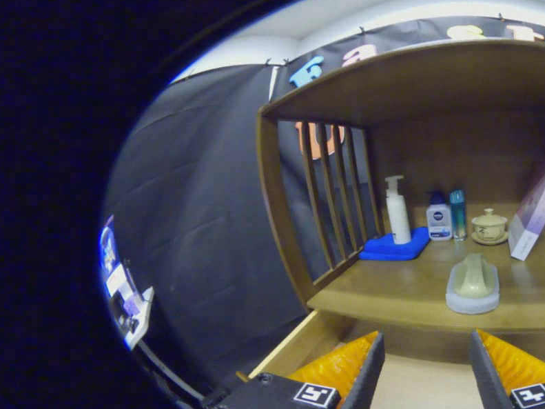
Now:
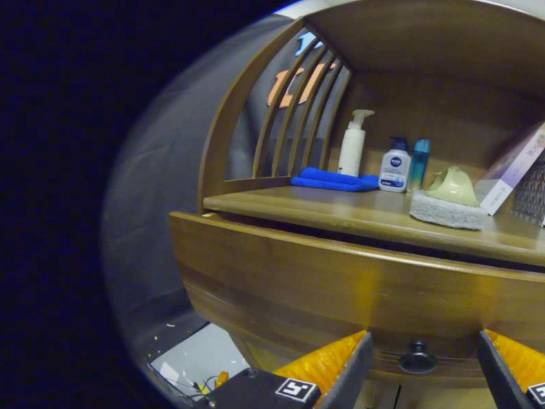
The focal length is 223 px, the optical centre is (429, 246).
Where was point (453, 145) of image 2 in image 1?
[483, 184]
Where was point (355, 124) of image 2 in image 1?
[392, 191]
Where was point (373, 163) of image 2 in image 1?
[419, 218]
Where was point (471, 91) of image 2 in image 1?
[483, 118]
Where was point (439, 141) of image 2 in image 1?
[470, 183]
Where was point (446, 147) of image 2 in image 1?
[478, 189]
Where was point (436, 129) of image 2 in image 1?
[463, 169]
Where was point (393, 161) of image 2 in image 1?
[435, 216]
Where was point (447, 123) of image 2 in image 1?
[473, 162]
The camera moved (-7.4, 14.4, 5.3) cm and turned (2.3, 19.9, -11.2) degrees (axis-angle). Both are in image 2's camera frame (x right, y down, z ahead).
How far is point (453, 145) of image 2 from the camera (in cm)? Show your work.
In image 1: (483, 184)
Lens distortion: too large to triangulate
Depth by eye ≈ 49.0 cm
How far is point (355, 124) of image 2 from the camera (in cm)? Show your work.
In image 1: (392, 191)
Lens distortion: too large to triangulate
Depth by eye ≈ 40.4 cm
